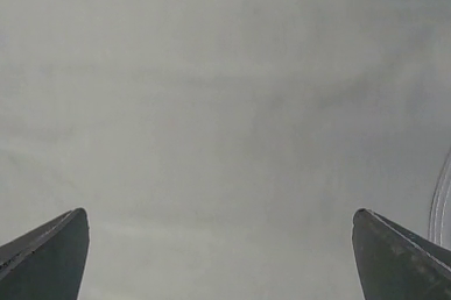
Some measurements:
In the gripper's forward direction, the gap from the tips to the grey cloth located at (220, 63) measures 13.3 cm.
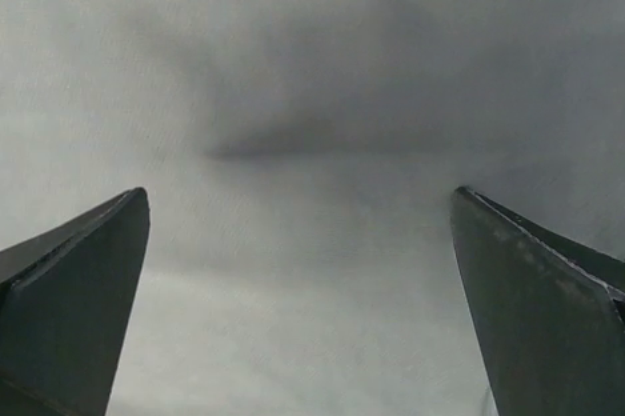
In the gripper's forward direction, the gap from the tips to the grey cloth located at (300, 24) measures 3.0 cm.
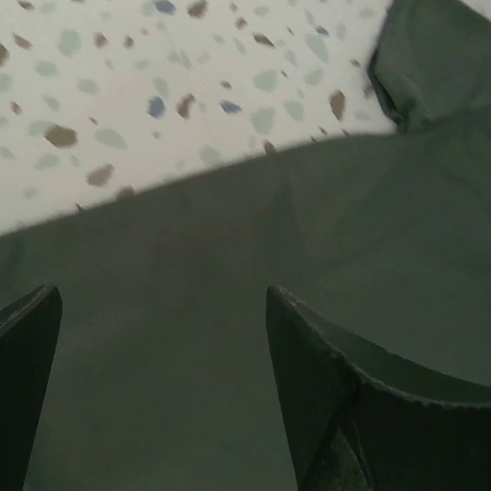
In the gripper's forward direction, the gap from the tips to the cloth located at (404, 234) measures 14.6 cm.
